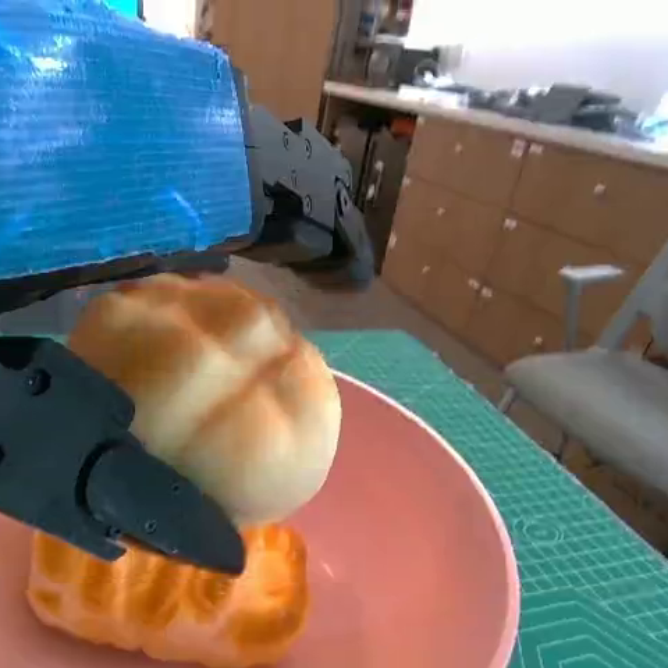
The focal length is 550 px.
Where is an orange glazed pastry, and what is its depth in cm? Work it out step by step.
Location: (164, 600)
Edge pixels: (30, 604), (309, 594)
Size in pixels = sqrt((309 - 30)^2 + (604 - 594)^2) = 279 px
Real size: about 10.1 cm
Depth = focal length * real size / size in pixels = 550 * 10.1 / 279 = 19.9 cm
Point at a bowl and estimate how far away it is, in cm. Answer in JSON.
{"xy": [422, 558], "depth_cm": 21.7}
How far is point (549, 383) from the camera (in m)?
1.18
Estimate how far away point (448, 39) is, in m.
2.62
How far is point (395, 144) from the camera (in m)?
2.71
